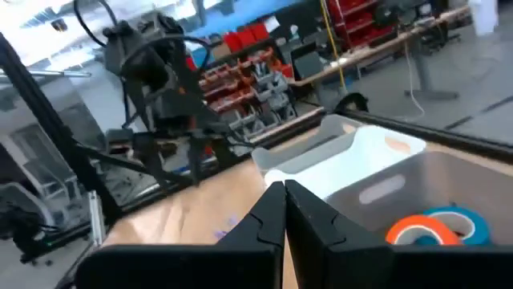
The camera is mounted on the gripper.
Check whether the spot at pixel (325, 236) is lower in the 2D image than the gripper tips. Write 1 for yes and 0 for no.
1.
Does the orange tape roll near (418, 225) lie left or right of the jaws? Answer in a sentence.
To bring the tool in line with the orange tape roll near (418, 225), nudge it right.
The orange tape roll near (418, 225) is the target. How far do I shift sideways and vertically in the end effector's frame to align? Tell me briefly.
It's 13.9 centimetres to the right and 9.8 centimetres down.
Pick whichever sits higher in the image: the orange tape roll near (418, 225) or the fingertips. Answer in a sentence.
In the image, the fingertips appear higher than the orange tape roll near (418, 225).
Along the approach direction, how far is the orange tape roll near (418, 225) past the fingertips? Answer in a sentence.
In the gripper's forward direction, the gap from the tips to the orange tape roll near (418, 225) measures 10.1 centimetres.
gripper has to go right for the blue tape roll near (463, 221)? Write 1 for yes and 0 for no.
1
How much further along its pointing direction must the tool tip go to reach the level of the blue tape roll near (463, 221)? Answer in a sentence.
The along-axis distance from the fingertips to the blue tape roll near (463, 221) works out to 11.4 centimetres.
